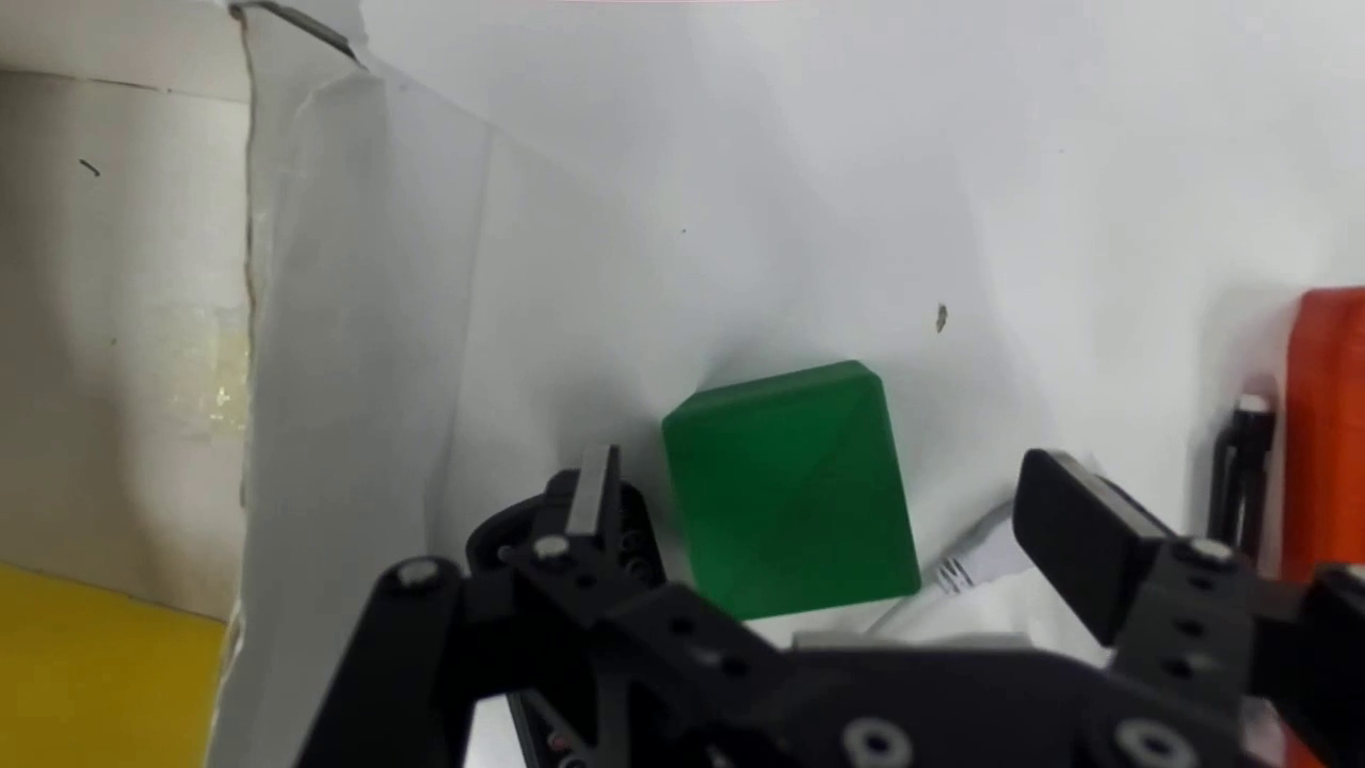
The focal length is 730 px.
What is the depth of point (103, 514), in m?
0.247
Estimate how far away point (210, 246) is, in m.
0.231
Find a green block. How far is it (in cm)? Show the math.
Location: (784, 470)
Opposite edges: (679, 517), (900, 473)
Apparent size = √((900 - 679)² + (517 - 473)²) = 225 px
True size ≈ 5.3 cm
Depth = focal length · true size / apparent size = 730 · 5.3 / 225 = 17.2 cm
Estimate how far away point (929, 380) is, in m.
0.203
